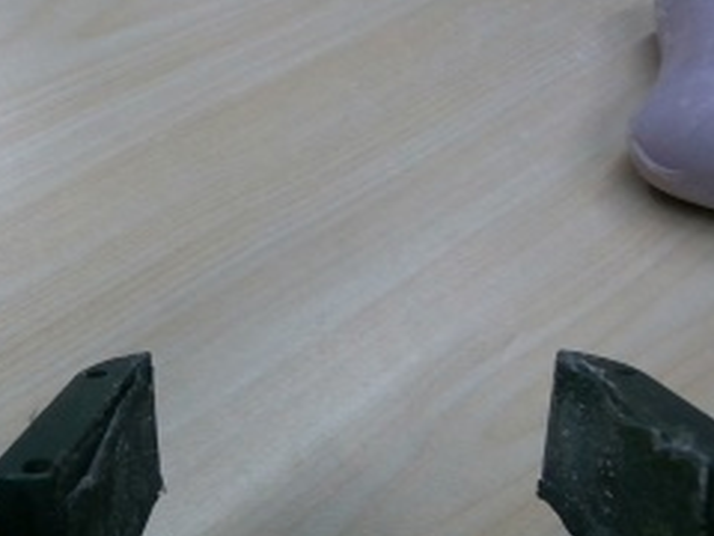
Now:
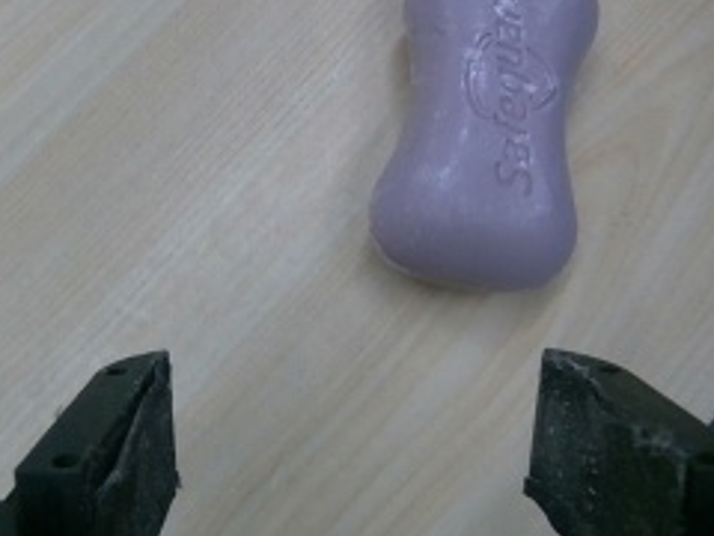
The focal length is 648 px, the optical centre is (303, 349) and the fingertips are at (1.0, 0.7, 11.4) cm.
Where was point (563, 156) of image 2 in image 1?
out of view
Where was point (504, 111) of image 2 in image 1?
out of view
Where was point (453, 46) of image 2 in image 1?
out of view
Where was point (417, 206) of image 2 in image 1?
[694, 100]
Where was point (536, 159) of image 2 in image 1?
out of view
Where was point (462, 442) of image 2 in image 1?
out of view
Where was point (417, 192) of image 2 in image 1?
[694, 88]
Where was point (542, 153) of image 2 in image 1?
out of view
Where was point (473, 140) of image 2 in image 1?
out of view
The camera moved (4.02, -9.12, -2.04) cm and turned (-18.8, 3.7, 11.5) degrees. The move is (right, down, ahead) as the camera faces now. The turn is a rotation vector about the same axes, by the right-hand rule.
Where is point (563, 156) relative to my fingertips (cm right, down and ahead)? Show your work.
Match in image 1: out of view, so can't triangulate
Estimated depth ≈ 15.7 cm
Right of the camera = (x - centre x) * depth / focal length = (563 - 303) * 15.7 / 648 = 6.3 cm
Down from the camera = (y - centre y) * depth / focal length = (156 - 349) * 15.7 / 648 = -4.7 cm
From the fingertips = (right, down, depth) - fingertips = (6.3, -4.7, 15.7) - (1.0, 0.7, 11.4) = (5.3, -5.4, 4.3) cm
Between the fingers? no
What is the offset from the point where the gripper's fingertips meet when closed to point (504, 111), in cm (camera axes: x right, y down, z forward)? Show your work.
Match in image 1: out of view, so can't triangulate
Estimated depth ≈ 15.2 cm
Right of the camera = (x - centre x) * depth / focal length = (504 - 303) * 15.2 / 648 = 4.7 cm
Down from the camera = (y - centre y) * depth / focal length = (111 - 349) * 15.2 / 648 = -5.6 cm
From the fingertips = (right, down, depth) - fingertips = (4.7, -5.6, 15.2) - (1.0, 0.7, 11.4) = (3.7, -6.3, 3.8) cm
Between the fingers? no
